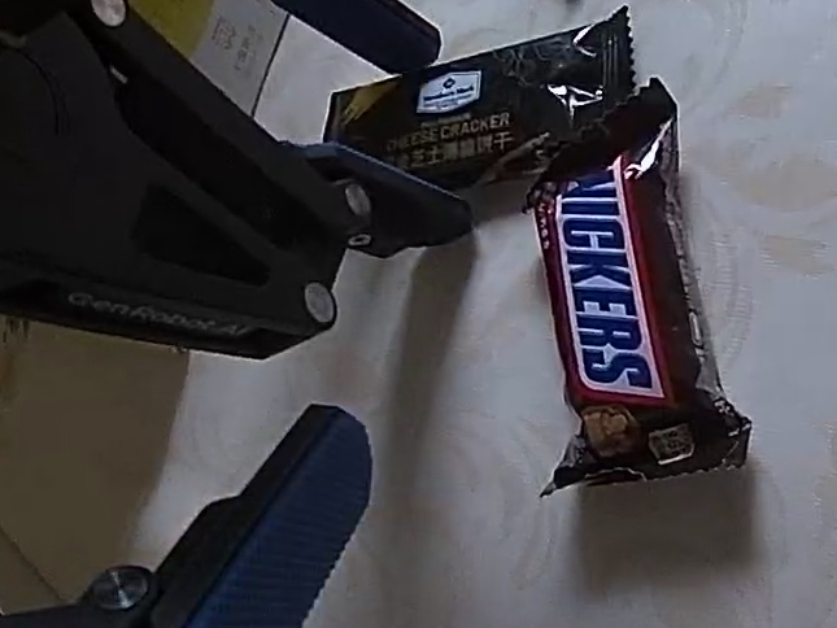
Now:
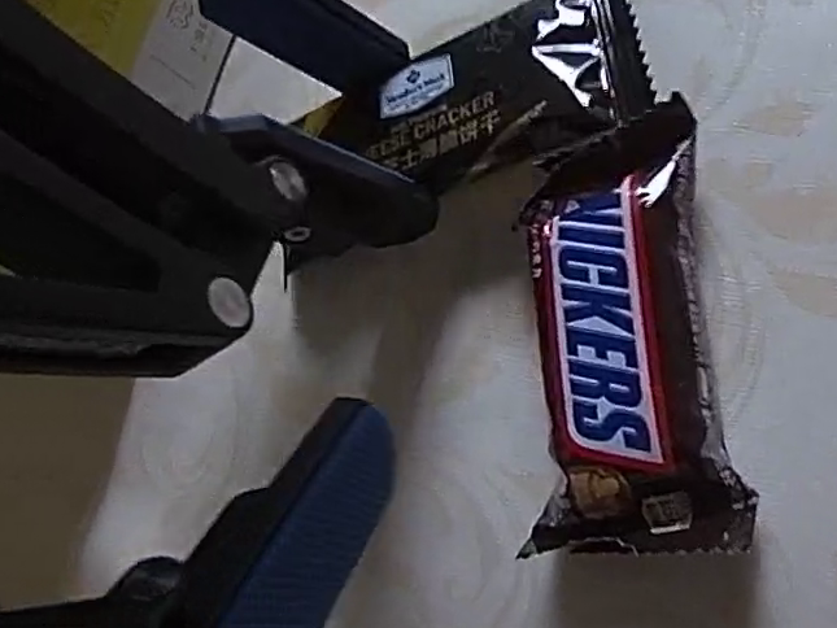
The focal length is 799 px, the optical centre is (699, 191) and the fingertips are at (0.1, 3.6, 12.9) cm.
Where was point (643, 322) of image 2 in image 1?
[639, 276]
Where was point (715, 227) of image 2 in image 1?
[705, 199]
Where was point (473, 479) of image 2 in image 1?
[496, 433]
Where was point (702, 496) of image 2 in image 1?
[701, 426]
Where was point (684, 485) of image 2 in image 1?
[685, 418]
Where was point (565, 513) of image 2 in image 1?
[581, 452]
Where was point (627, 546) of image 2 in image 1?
[637, 474]
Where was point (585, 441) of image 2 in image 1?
[595, 384]
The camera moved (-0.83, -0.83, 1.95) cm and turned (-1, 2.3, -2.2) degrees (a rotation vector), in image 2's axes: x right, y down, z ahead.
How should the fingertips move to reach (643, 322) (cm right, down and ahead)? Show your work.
In image 1: (639, 276)
Lens distortion: small
Corrected for the turn = (639, 276) rotated by (1, -2.3, 2.2) degrees = (604, 259)
Parallax in y = 259 - 322 = -63 px
Pixels from centre = 259 - 191 = 68 px
Depth = (focal length * move down - pixels from centre * move ahead) / parallax = (799 * (-0.83) - 68 * 1.95) / (-63) = (-663.17 - 132.6) / (-63) = -795.77 / (-63) = 12.6 cm
Right of the camera = (x - centre x) * depth / focal length = (643 - 699) * 12.6 / 799 = -0.9 cm
Down from the camera = (y - centre y) * depth / focal length = (322 - 191) * 12.6 / 799 = 2.1 cm
Offset = (right, down, depth) - fingertips = (-0.9, 2.1, 12.6) - (0.1, 3.6, 12.9) = (-1.0, -1.5, -0.3) cm
Between the fingers? maybe
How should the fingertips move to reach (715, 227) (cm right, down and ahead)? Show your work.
In image 1: (705, 199)
Lens distortion: small
Corrected for the turn = (705, 199) rotated by (1, -2.3, 2.2) degrees = (673, 185)
Parallax in x = 673 - 715 = -42 px
Pixels from centre = 673 - 699 = -26 px
Depth = (focal length * move right - pixels from centre * move ahead) / parallax = (799 * (-0.83) - (-26) * 1.95) / (-42) = (-663.17 - (-50.7)) / (-42) = -612.47 / (-42) = 14.6 cm
Right of the camera = (x - centre x) * depth / focal length = (715 - 699) * 14.6 / 799 = 0.3 cm
Down from the camera = (y - centre y) * depth / focal length = (227 - 191) * 14.6 / 799 = 0.7 cm
Offset = (right, down, depth) - fingertips = (0.3, 0.7, 14.6) - (0.1, 3.6, 12.9) = (0.2, -2.9, 1.7) cm
Between the fingers? no
